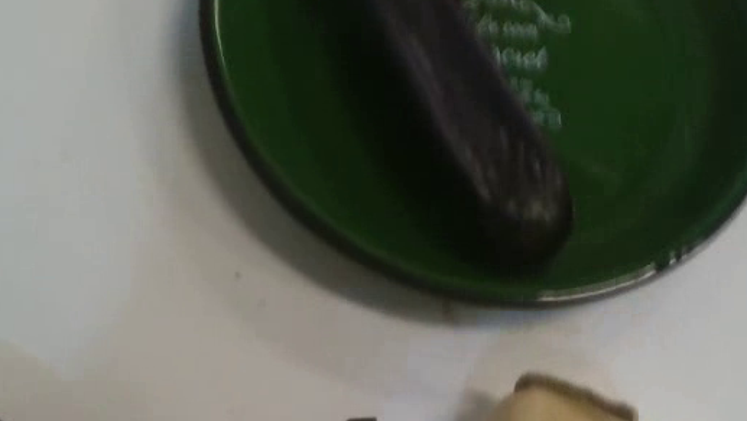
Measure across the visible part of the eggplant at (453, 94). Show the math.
Real size ≈ 3.3 cm
Edges: (420, 112), (500, 70)
Size in the image = √((500 - 420)² + (112 - 70)²) = 90 px
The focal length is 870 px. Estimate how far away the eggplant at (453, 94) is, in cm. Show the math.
Depth = focal length × real size / size in the image = 870 × 3.3 / 90 = 31.9 cm
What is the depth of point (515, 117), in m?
0.311
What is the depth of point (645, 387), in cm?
33.2
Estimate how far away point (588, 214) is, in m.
0.341
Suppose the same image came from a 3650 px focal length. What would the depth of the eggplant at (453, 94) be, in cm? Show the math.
Depth = focal length × real size / size in the image = 3650 × 3.3 / 90 = 133.8 cm
